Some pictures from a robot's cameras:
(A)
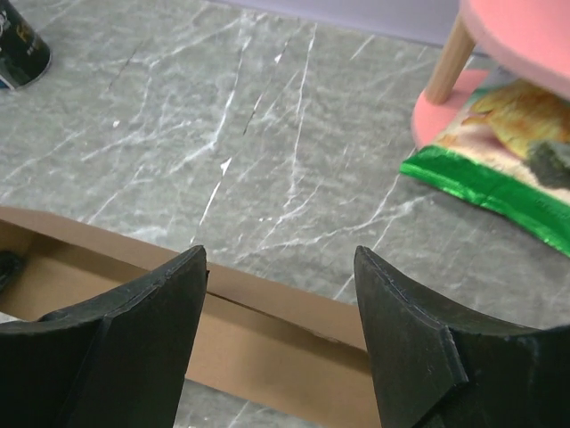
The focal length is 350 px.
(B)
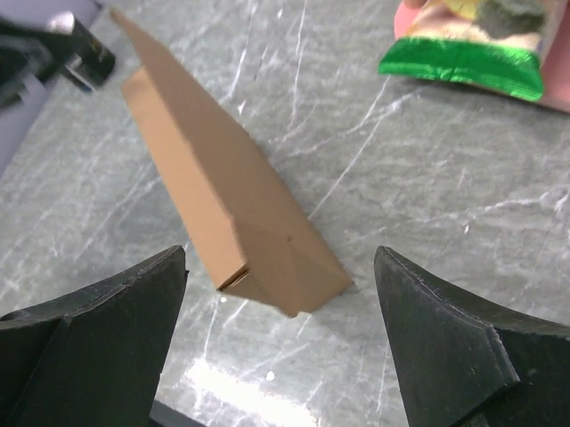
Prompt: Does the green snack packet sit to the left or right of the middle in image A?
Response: right

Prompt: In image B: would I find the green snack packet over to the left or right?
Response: right

